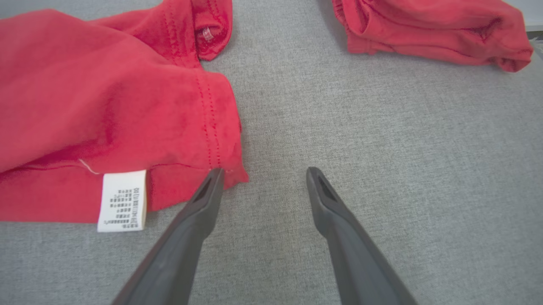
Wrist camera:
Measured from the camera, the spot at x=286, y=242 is 4.7in away.
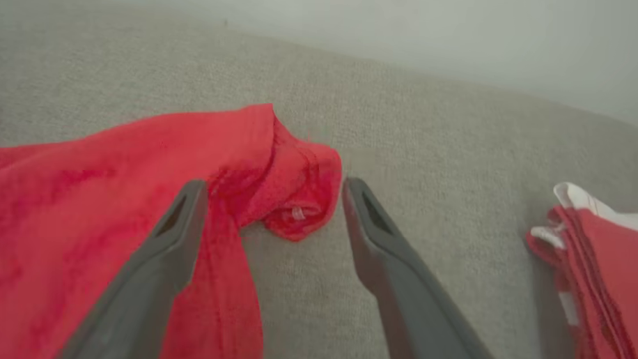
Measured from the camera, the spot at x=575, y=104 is 17.5in away.
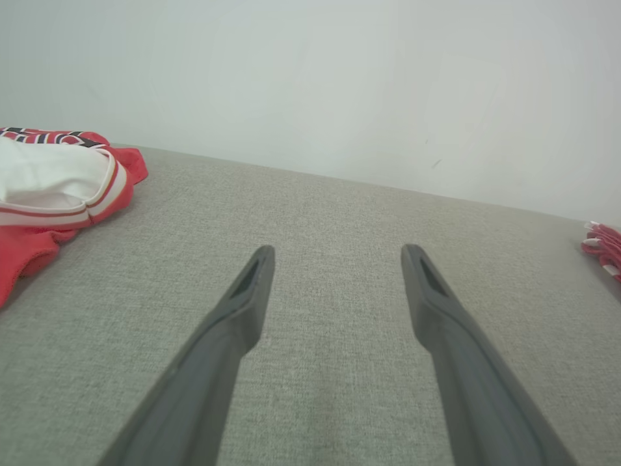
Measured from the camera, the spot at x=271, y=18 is 18.2in away.
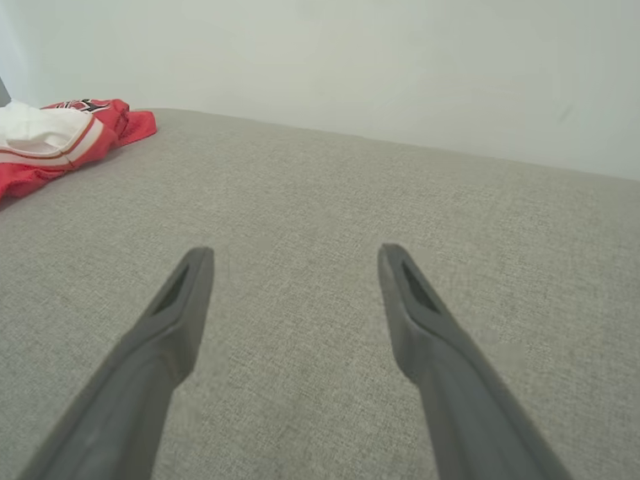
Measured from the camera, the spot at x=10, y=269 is 11.1in away.
